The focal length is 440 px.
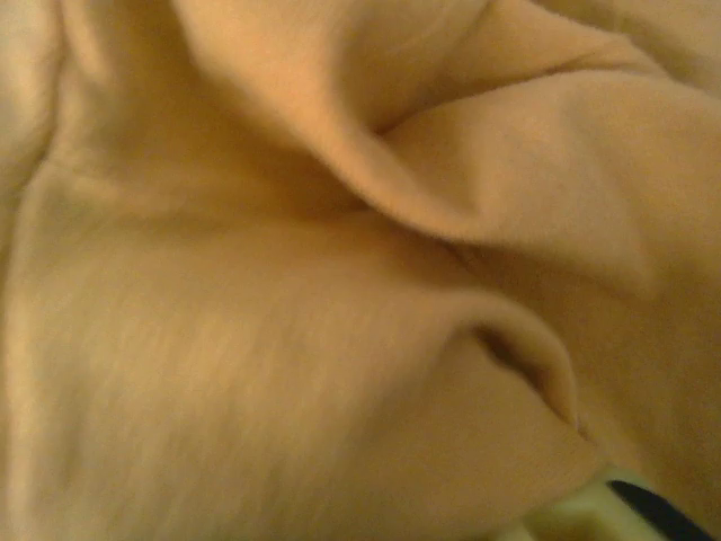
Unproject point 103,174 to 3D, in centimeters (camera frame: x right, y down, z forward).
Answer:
(-4.4, -1.7, 7.5)

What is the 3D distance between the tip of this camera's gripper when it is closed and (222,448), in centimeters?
4.2

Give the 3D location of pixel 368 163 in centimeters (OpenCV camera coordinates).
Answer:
(0.1, -1.8, 7.2)

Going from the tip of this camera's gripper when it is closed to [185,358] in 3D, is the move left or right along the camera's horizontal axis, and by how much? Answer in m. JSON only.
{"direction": "left", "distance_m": 0.026}

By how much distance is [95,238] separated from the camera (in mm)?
73

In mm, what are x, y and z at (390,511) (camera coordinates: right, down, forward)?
(4, 32, 59)

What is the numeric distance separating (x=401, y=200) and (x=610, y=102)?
4.1 cm

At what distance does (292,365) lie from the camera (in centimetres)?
6.0

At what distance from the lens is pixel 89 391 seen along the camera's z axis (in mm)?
62

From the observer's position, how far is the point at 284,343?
0.202ft

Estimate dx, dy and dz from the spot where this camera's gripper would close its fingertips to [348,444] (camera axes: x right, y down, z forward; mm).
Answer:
(-3, -13, -35)

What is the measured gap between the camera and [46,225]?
73mm

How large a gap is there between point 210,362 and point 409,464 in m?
0.031

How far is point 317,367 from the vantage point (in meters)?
0.060

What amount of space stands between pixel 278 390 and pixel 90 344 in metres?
0.030

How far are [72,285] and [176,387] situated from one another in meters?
0.027

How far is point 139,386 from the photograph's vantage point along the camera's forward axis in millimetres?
61

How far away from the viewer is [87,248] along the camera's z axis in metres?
0.072

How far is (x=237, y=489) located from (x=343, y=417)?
0.054ft

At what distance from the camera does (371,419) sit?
5.9 centimetres
